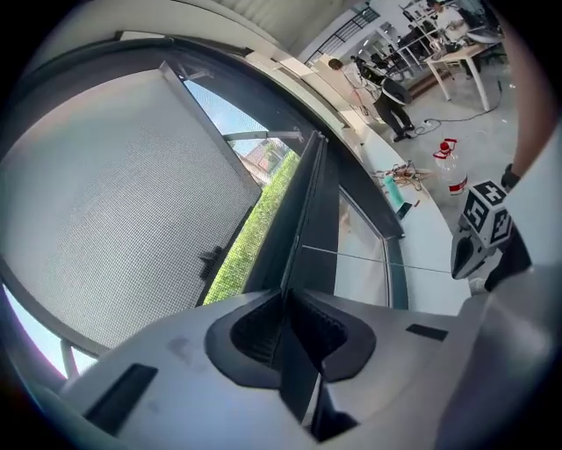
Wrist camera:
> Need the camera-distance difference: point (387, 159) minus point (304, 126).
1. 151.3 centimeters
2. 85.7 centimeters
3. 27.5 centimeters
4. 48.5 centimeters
2
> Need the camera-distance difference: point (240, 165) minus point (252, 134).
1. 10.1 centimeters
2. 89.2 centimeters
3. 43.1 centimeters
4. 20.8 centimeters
1
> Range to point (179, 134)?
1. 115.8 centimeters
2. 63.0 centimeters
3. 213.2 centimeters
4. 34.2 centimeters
4
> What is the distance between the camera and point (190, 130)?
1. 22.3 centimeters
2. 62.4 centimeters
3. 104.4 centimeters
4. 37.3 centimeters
4
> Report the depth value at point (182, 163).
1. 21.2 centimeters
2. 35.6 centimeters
2
